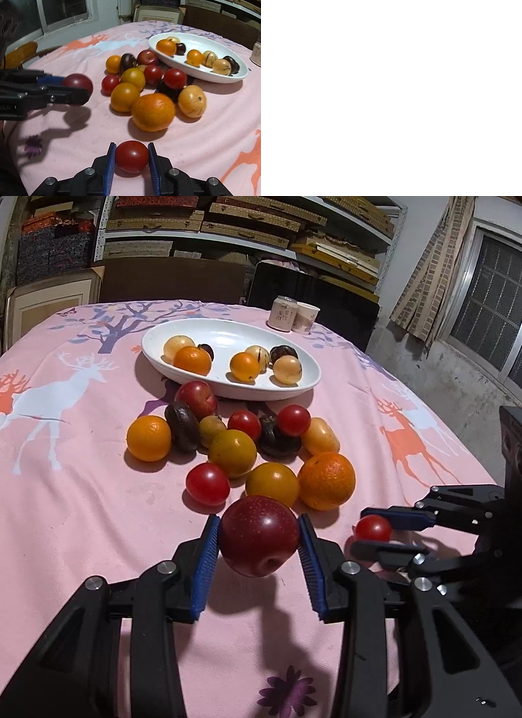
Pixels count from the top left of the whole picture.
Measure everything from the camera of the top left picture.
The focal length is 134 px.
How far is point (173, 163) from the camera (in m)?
0.126
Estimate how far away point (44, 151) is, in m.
0.131
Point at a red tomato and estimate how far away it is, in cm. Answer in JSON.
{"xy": [131, 155], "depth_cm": 10.3}
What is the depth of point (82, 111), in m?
0.181
